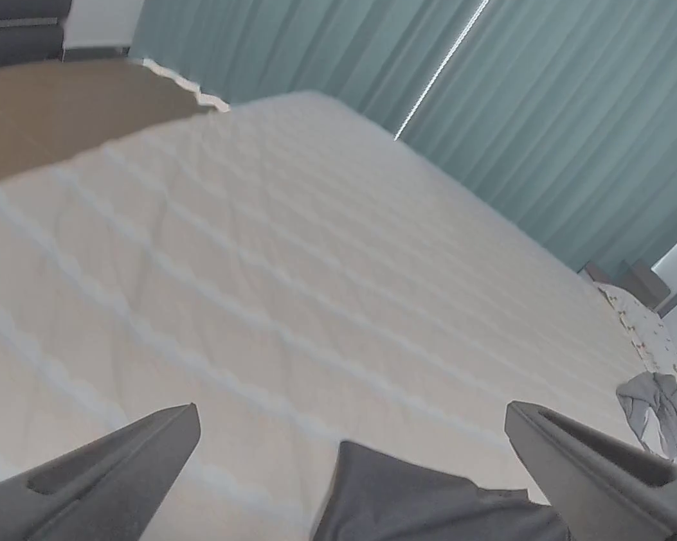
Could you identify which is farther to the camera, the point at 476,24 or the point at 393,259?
the point at 476,24

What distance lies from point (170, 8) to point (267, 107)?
1.44 m

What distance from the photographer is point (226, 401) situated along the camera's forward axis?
25.0 cm

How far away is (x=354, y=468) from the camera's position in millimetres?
248

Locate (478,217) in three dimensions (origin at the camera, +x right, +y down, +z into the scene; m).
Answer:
(0.465, -0.174, 1.049)

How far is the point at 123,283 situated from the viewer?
0.869ft

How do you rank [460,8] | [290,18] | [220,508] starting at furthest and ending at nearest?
[290,18], [460,8], [220,508]

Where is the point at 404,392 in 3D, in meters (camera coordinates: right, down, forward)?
(0.072, 0.136, 0.355)

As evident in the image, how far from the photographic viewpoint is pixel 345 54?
4.564ft

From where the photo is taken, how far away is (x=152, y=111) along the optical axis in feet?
4.39

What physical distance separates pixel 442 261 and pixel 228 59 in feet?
5.30

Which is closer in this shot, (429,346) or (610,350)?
(429,346)

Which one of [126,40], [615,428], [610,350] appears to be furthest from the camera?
[126,40]

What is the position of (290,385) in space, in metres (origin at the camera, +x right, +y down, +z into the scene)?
(-0.043, 0.104, 0.291)

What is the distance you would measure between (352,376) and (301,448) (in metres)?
0.10

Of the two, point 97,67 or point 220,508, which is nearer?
point 220,508

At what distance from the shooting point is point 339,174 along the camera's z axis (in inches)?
27.12

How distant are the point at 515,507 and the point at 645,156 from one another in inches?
72.43

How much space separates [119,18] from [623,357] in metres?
2.77

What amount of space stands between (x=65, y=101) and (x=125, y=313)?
1.44 meters

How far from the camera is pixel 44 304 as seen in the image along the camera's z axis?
0.21 metres

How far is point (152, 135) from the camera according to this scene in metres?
0.43

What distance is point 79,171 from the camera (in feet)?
1.01
